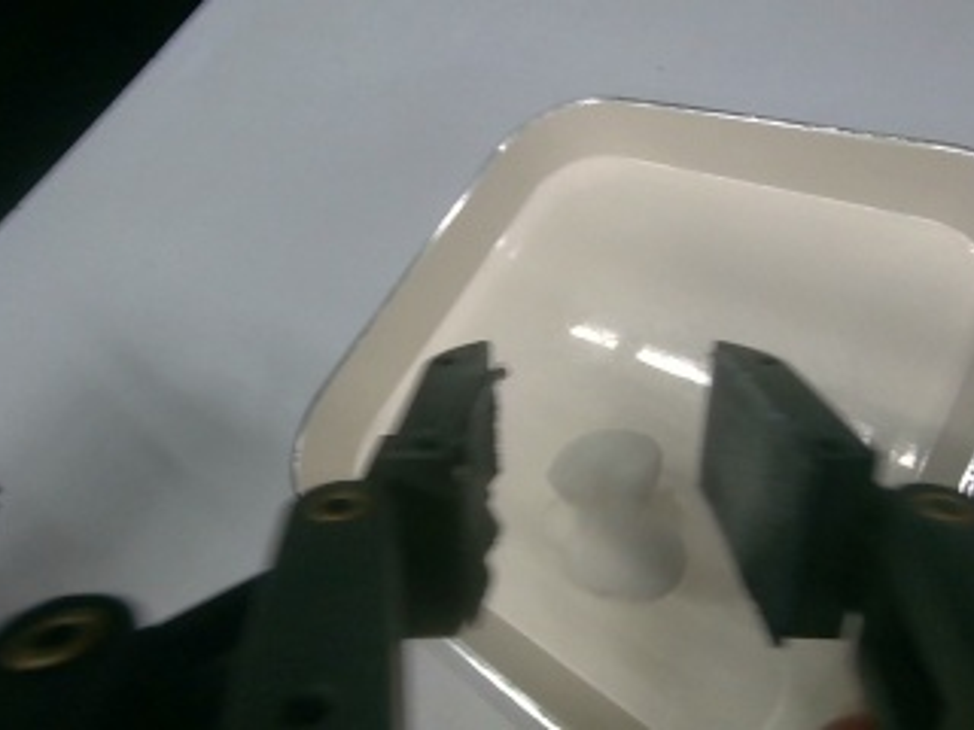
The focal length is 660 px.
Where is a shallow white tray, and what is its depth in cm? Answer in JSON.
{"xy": [662, 229], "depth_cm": 19.1}
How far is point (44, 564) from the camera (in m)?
0.23
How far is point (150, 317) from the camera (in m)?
0.28
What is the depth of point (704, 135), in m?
0.19
